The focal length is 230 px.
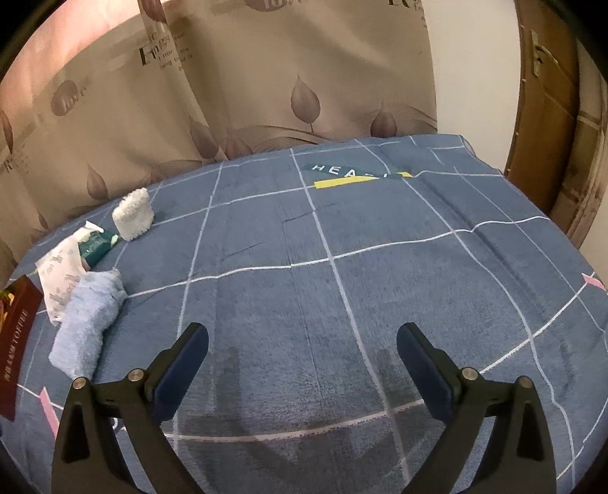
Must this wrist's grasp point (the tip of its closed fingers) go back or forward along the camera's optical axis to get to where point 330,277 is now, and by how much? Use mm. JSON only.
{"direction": "forward", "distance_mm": 45}

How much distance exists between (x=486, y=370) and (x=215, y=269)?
21.8 cm

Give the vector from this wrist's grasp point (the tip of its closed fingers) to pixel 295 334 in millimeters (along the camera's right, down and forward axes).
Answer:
(-5, 11, 13)

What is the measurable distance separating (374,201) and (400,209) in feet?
0.100

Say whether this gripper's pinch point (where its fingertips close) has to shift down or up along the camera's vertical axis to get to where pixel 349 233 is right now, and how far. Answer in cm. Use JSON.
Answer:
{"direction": "up", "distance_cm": 5.9}

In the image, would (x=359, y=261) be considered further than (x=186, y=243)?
No

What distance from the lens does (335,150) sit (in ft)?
1.183

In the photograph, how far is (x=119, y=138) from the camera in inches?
11.57

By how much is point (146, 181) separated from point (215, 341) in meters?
0.397

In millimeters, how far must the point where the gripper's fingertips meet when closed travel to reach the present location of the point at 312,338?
18

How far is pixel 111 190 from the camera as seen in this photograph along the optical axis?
35.0 centimetres

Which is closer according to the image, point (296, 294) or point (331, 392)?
point (331, 392)

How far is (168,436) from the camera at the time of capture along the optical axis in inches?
3.60

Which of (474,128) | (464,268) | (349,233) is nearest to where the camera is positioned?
(464,268)

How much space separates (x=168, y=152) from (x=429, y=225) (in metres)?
0.430

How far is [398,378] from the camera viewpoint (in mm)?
112

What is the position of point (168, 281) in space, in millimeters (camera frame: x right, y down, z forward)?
(-122, 21, 188)

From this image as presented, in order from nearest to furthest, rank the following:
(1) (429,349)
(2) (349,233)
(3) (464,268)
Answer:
(1) (429,349) < (3) (464,268) < (2) (349,233)

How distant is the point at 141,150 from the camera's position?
0.328 meters

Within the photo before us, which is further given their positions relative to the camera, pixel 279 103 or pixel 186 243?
pixel 279 103

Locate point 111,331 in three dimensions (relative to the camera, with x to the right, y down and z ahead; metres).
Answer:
(-0.172, 0.066, 0.150)

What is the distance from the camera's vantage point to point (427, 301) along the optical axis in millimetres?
147

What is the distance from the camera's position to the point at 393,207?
0.231 meters

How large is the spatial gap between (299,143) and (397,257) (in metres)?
0.317

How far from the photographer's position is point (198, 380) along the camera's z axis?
12.1 centimetres

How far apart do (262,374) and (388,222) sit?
173mm

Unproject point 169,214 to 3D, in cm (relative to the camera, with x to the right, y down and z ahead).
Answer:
(-18.0, -5.8, 27.7)
